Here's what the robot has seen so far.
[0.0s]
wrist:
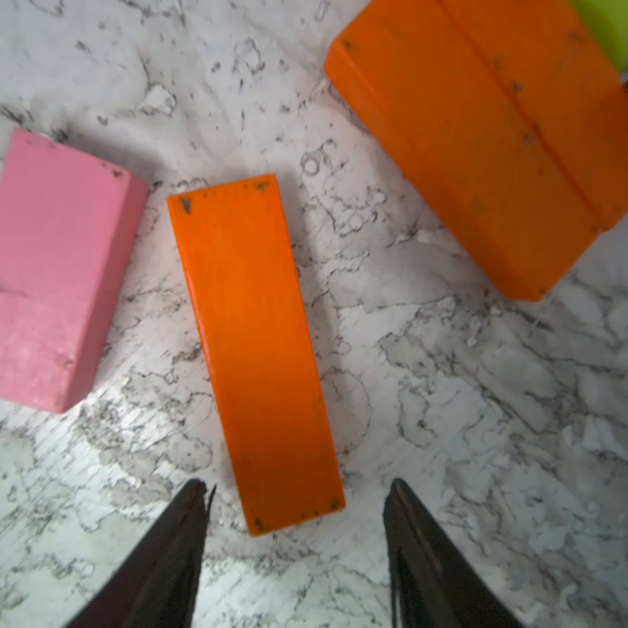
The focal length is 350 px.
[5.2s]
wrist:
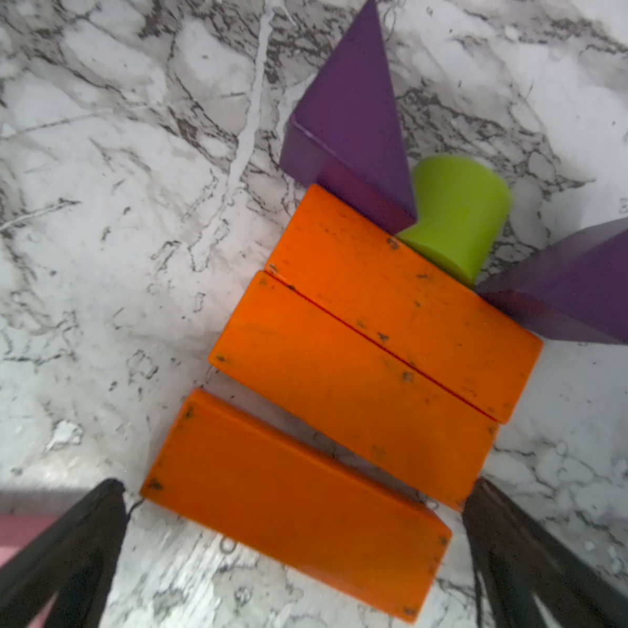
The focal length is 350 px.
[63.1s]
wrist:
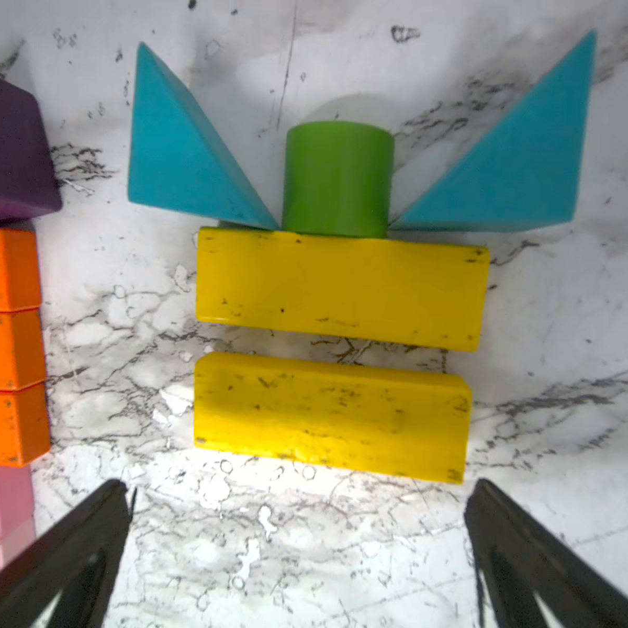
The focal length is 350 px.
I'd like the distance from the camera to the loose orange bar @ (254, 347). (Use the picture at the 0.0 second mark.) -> 95 mm
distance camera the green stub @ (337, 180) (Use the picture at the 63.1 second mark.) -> 104 mm
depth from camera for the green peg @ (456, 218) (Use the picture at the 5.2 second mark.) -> 109 mm
